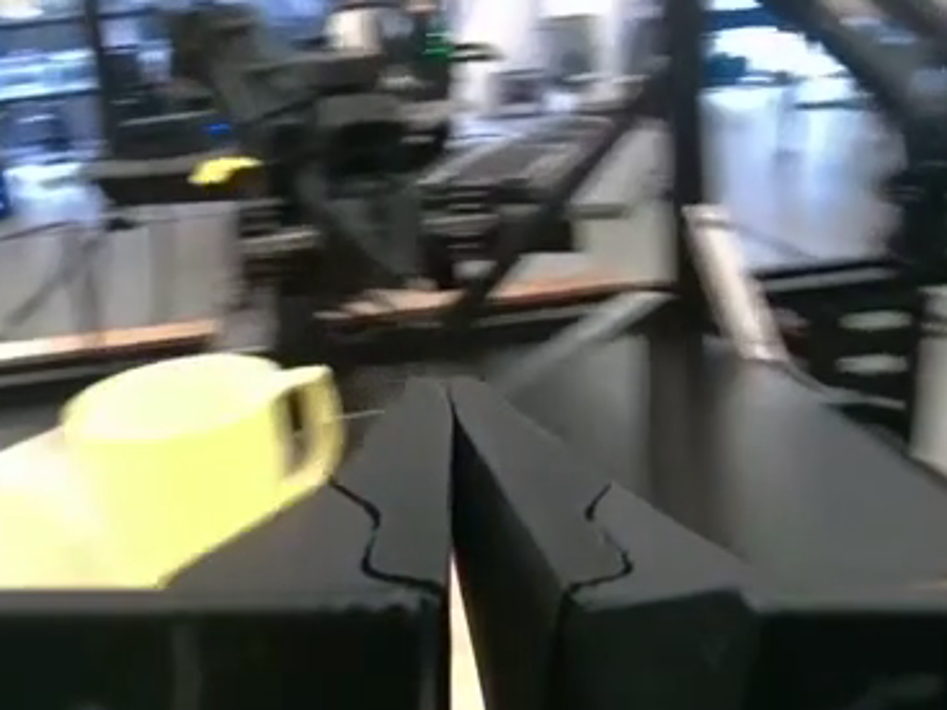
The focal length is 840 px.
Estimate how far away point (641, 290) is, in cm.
83.6
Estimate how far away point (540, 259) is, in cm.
104.3
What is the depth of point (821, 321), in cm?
80.5
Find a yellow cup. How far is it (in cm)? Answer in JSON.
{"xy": [176, 445], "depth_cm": 32.6}
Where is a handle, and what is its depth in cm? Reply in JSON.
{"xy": [308, 383], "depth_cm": 40.8}
